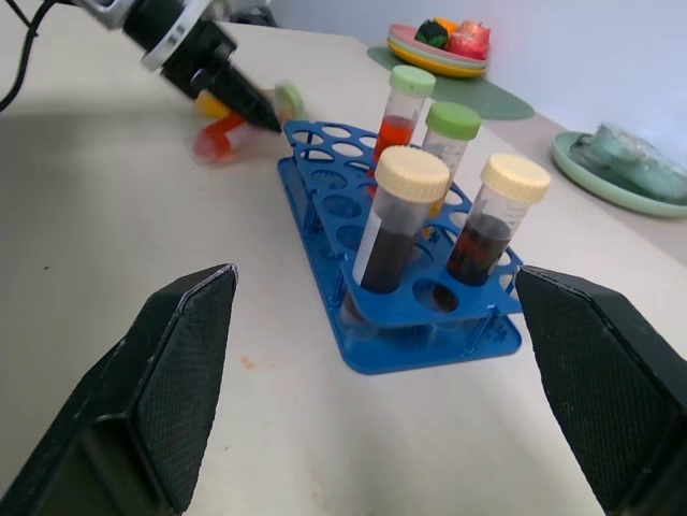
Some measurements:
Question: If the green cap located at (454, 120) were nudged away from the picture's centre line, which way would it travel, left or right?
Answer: right

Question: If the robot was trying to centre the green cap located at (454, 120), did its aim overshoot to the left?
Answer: yes

